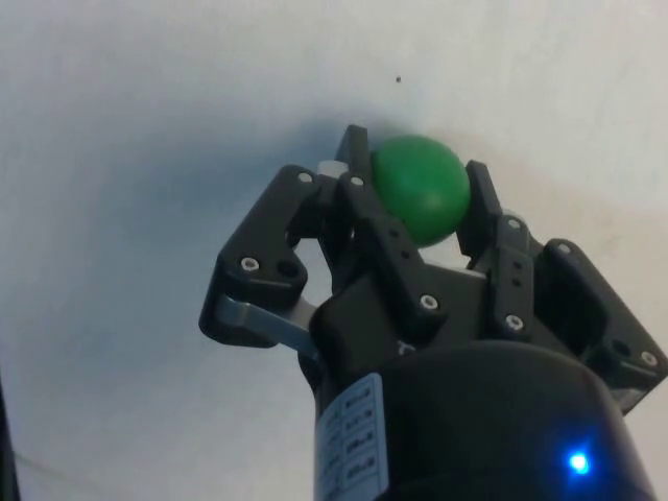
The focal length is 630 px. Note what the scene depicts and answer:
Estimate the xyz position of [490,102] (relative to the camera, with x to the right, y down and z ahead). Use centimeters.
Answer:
(6.5, -6.7, 26.7)

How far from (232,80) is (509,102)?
116 mm

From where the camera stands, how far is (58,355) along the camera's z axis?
36.6 cm

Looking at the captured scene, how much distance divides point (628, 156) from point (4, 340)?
0.336 m

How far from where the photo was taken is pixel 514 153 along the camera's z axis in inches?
11.16

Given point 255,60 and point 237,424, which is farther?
point 237,424

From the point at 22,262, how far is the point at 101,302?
0.043m

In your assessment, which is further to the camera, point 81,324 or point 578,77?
point 81,324

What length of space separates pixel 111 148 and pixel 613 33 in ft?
0.697

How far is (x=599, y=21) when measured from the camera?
246 mm

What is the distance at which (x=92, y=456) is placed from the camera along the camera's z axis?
1.408ft

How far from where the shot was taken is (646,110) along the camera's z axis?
271 millimetres

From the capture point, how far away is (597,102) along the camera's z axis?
0.268 metres

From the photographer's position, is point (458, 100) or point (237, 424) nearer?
point (458, 100)

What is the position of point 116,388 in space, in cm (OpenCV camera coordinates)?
(-13.2, 7.6, 38.5)

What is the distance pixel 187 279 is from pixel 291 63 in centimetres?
12.9

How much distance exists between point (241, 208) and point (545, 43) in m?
0.149

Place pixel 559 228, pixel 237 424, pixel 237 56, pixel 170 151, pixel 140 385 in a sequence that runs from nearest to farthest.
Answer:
1. pixel 237 56
2. pixel 170 151
3. pixel 559 228
4. pixel 140 385
5. pixel 237 424

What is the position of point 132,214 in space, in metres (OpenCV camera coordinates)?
(-0.097, -0.023, 0.303)

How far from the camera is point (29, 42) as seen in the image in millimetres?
250

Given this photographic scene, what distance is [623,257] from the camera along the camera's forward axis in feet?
1.060

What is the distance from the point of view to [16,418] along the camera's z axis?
15.85 inches

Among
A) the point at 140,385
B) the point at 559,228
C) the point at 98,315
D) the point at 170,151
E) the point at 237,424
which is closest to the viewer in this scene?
the point at 170,151
